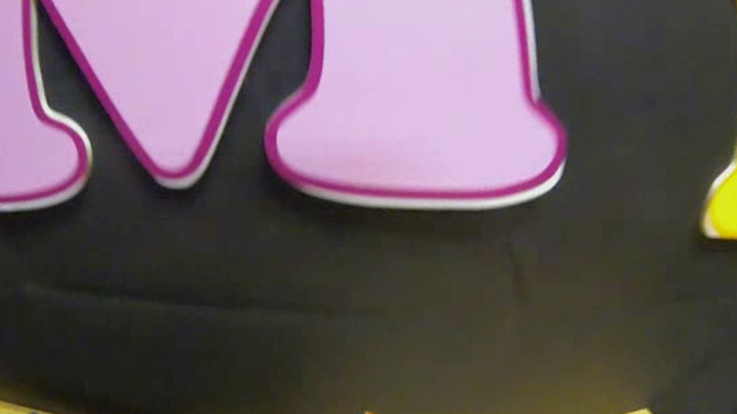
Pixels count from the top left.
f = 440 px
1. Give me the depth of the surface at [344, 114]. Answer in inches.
about 7.7 in
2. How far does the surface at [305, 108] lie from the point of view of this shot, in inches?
about 7.6 in
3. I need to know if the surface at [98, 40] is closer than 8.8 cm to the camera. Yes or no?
no
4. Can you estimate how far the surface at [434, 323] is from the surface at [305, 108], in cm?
about 17.3 cm
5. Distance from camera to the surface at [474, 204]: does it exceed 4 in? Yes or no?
yes
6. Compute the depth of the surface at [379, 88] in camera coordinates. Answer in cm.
about 19.5 cm
